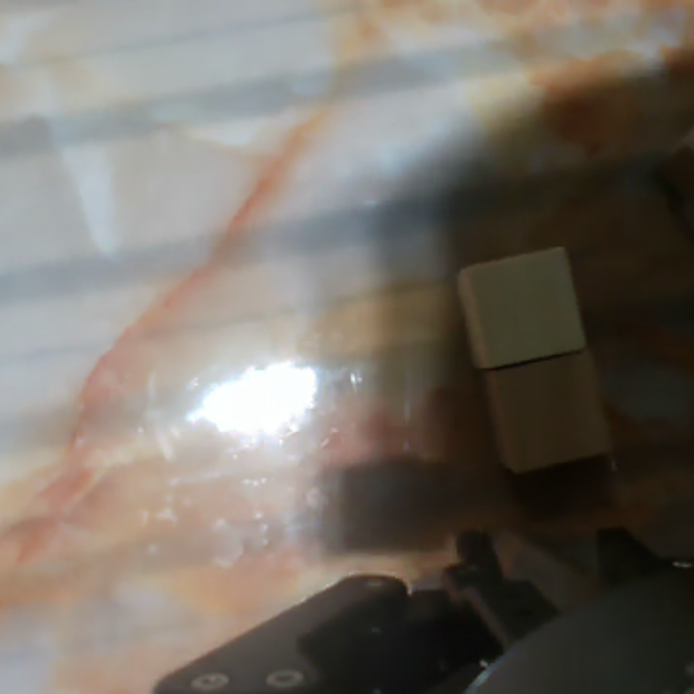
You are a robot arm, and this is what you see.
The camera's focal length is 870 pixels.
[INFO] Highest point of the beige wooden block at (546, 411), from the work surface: 29 millimeters
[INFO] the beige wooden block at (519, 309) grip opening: 33 millimeters
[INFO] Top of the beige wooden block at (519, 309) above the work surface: 30 millimeters
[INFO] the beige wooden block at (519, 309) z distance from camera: 249 millimeters
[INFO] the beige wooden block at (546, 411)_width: 30 millimeters
